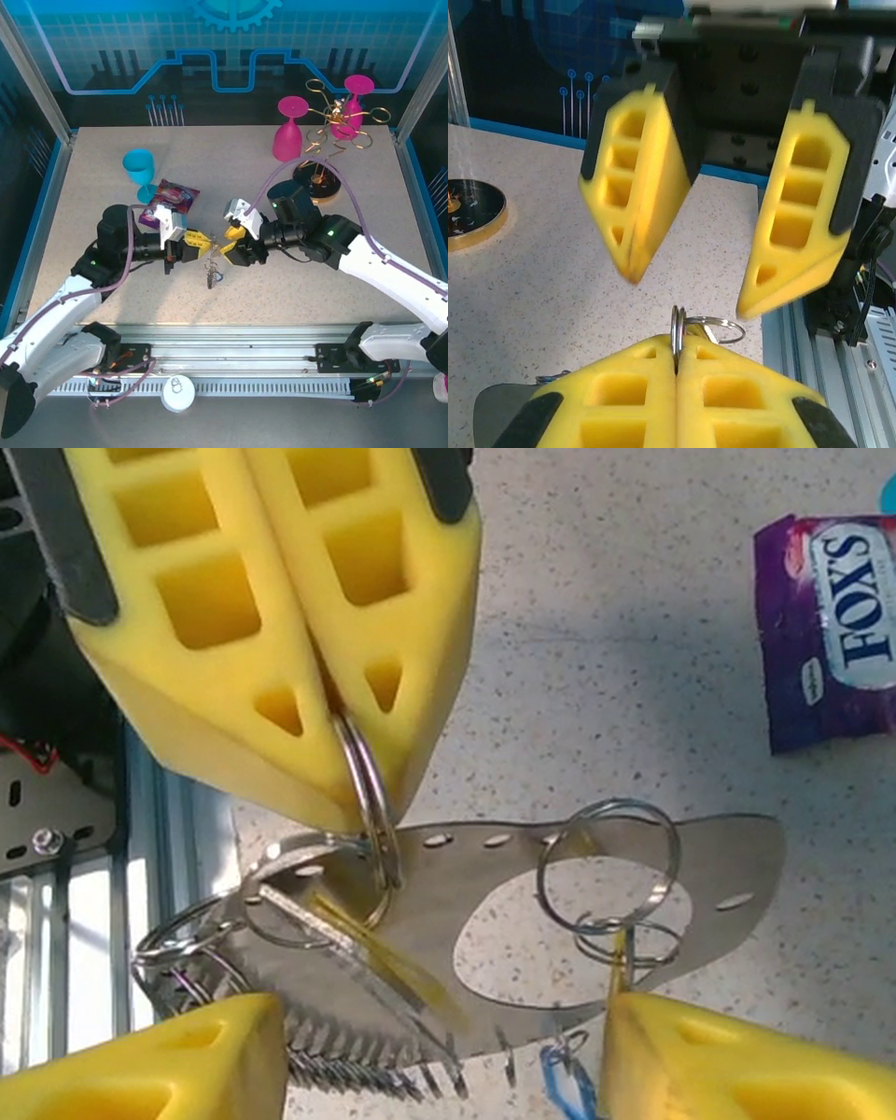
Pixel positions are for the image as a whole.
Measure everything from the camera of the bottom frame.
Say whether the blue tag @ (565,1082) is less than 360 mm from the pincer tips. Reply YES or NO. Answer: YES
